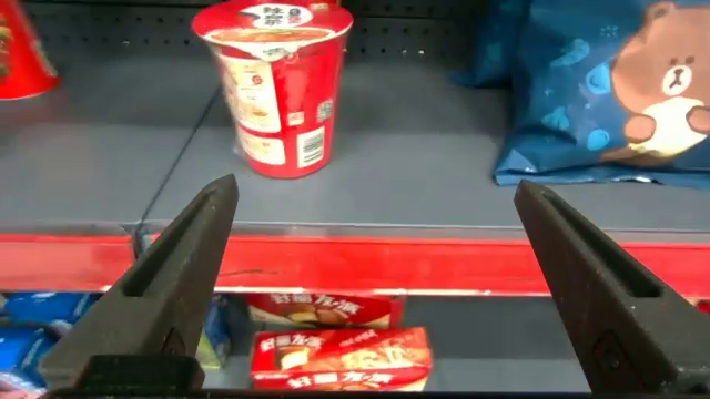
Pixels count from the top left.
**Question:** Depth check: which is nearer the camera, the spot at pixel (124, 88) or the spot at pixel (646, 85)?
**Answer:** the spot at pixel (646, 85)

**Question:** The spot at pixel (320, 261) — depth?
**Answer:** about 9.5 inches

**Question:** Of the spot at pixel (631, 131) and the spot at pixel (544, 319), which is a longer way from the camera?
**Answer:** the spot at pixel (544, 319)

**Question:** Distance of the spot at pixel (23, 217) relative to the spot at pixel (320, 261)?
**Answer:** about 7.9 inches

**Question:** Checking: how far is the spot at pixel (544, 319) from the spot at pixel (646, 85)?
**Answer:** about 19.5 inches

